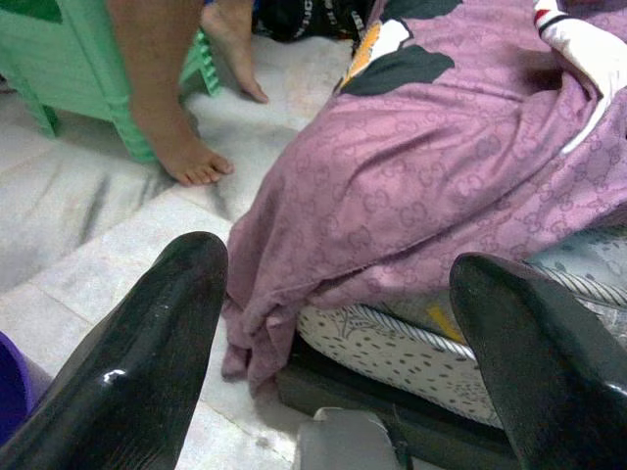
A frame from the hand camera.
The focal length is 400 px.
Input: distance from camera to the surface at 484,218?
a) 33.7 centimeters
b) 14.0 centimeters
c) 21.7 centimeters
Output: c
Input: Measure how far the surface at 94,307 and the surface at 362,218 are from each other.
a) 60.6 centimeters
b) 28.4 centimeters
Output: a
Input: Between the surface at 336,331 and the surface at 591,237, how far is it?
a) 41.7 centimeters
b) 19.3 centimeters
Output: b
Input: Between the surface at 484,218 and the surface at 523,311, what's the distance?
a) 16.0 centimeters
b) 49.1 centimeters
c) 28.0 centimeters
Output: a
